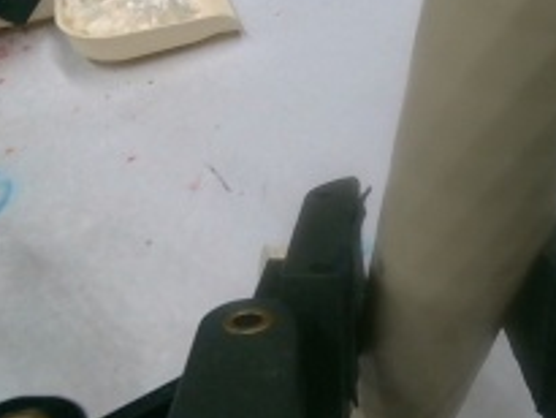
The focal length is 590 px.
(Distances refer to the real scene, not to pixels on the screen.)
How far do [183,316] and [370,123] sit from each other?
0.136 m

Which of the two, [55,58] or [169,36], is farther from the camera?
[55,58]

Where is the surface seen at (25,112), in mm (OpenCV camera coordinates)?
(-141, -55, 368)

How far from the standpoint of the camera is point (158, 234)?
0.289 m

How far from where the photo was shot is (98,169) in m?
0.326

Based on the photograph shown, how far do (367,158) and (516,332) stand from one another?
0.703ft

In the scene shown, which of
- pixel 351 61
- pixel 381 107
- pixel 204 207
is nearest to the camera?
pixel 204 207

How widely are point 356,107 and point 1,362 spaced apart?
0.663 feet

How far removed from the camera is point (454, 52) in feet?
0.192

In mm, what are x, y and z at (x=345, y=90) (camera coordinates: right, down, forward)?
(39, -66, 330)

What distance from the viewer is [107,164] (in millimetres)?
327

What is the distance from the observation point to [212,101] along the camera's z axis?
0.344 m

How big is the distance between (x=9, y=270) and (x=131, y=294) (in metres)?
0.064

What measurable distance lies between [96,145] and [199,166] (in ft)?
0.210

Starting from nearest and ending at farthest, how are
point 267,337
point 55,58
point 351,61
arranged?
point 267,337 → point 351,61 → point 55,58

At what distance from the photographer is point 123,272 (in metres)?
0.279

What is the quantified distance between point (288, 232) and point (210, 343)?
0.206 metres

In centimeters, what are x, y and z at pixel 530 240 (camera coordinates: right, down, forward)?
(3.3, 0.4, 7.3)

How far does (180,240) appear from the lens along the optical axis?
28.4 centimetres

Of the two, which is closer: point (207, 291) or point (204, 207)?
point (207, 291)

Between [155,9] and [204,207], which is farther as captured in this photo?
[155,9]

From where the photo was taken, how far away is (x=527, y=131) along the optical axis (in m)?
0.060

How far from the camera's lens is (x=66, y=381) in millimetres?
250
